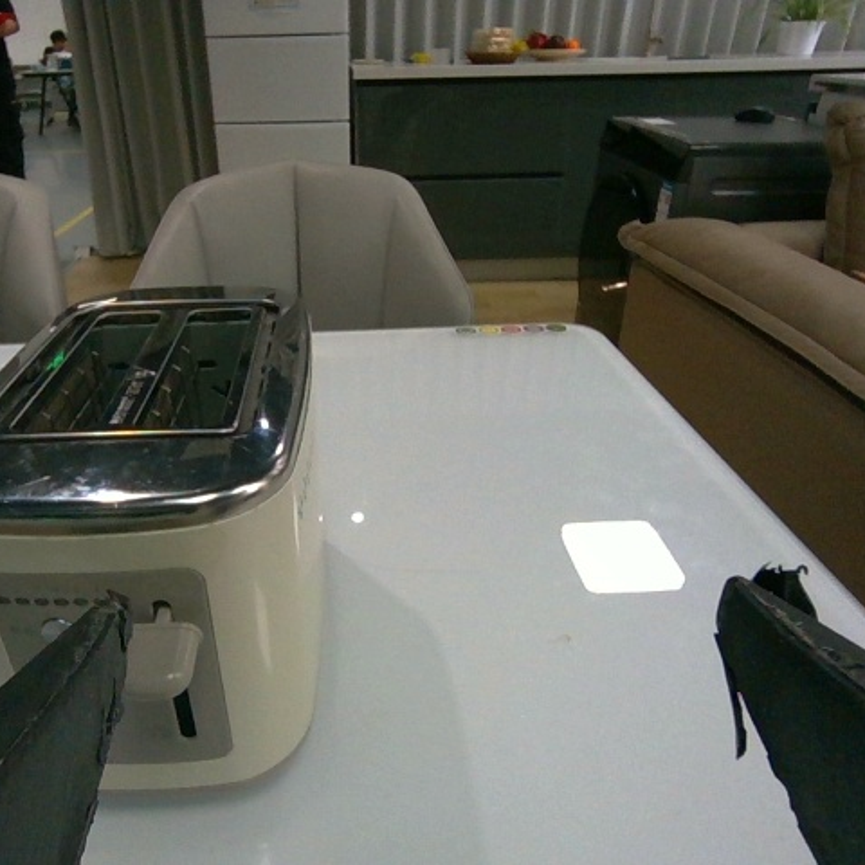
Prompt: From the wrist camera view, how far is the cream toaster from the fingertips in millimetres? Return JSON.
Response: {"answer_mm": 174}

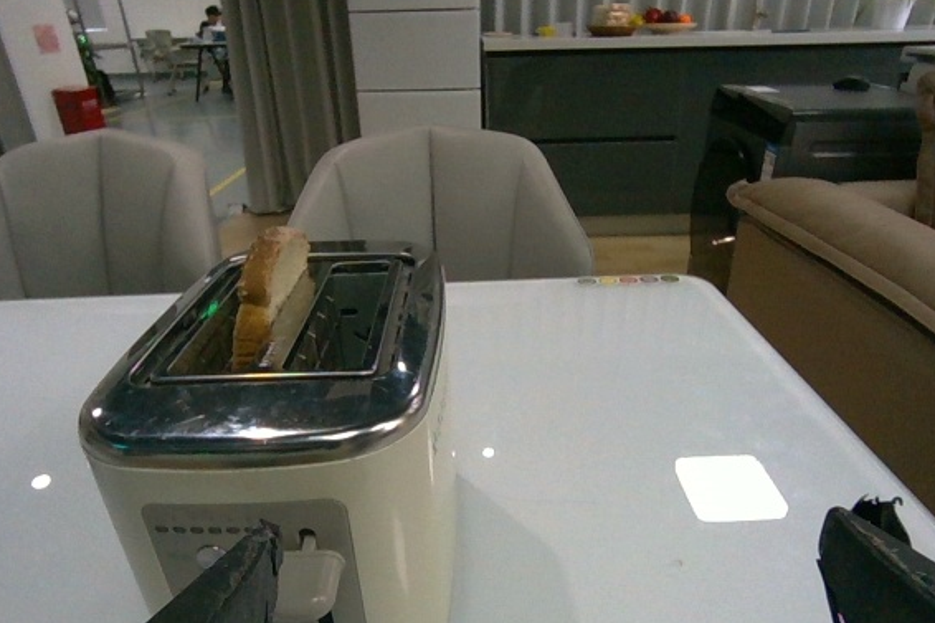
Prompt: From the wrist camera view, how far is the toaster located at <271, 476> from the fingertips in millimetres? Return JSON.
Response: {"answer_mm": 176}

